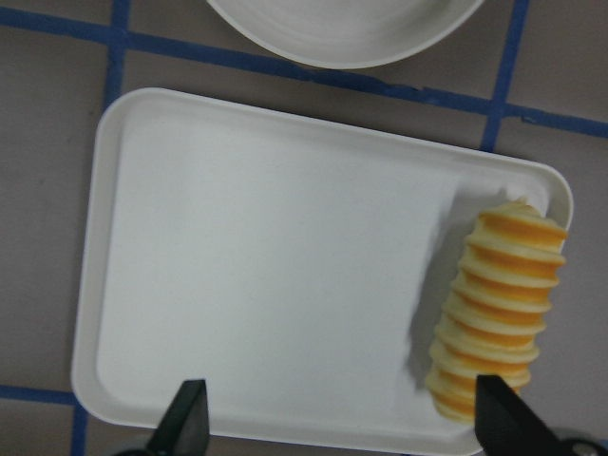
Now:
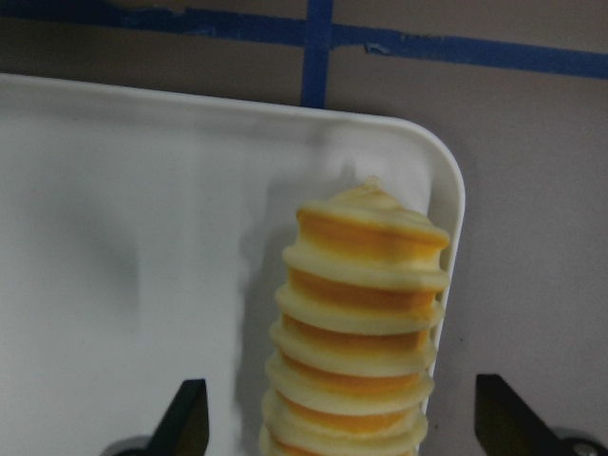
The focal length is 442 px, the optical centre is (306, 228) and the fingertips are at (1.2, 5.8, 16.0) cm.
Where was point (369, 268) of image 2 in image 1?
[530, 248]
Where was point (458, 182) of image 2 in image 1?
[570, 202]
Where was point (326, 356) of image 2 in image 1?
[498, 298]
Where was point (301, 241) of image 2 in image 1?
[484, 231]
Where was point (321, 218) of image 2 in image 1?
[501, 218]
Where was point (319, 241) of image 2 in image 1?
[501, 232]
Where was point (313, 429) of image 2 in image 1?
[481, 344]
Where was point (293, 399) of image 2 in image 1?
[470, 325]
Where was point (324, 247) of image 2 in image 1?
[503, 236]
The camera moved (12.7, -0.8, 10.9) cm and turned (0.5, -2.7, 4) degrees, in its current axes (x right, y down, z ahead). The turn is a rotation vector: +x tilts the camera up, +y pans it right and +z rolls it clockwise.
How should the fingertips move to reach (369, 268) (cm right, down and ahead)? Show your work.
In image 1: (530, 248)
Lens distortion: small
Without the rotation = (530, 248) rotated by (-0.5, 2.7, -4) degrees = (558, 236)
Disparity in x = 558 − 369 = 189 px
Pixels from centre = 558 − 306 = 252 px
Depth = (focal length × move right − pixels from centre × move ahead) ÷ disparity = (442 × 12.7 − 252 × 10.9) ÷ 189 = (5613.4 − 2746.8) ÷ 189 = 2866.6 ÷ 189 = 15.2 cm
Right of the camera = (x − centre x) × depth ÷ focal length = (369 − 306) × 15.2 ÷ 442 = 2.2 cm
Down from the camera = (y − centre y) × depth ÷ focal length = (268 − 228) × 15.2 ÷ 442 = 1.4 cm
Offset = (right, down, depth) − fingertips = (2.2, 1.4, 15.2) − (1.2, 5.8, 16.0) = (1.0, -4.4, -0.8) cm
Would closing now pinch that exact spot? no
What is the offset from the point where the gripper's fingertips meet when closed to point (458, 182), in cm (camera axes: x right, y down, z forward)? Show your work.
In image 1: (570, 202)
Lens distortion: small
Without the rotation = (570, 202) rotated by (-0.5, 2.7, -4) degrees = (596, 186)
Disparity in x = 596 − 458 = 138 px
Pixels from centre = 596 − 306 = 290 px
Depth = (focal length × move right − pixels from centre × move ahead) ÷ disparity = (442 × 12.7 − 290 × 10.9) ÷ 138 = (5613.4 − 3161) ÷ 138 = 2452.4 ÷ 138 = 17.8 cm
Right of the camera = (x − centre x) × depth ÷ focal length = (458 − 306) × 17.8 ÷ 442 = 6.1 cm
Down from the camera = (y − centre y) × depth ÷ focal length = (182 − 228) × 17.8 ÷ 442 = -1.9 cm
Offset = (right, down, depth) − fingertips = (6.1, -1.9, 17.8) − (1.2, 5.8, 16.0) = (4.9, -7.7, 1.8) cm
Would closing now pinch that exact spot? no
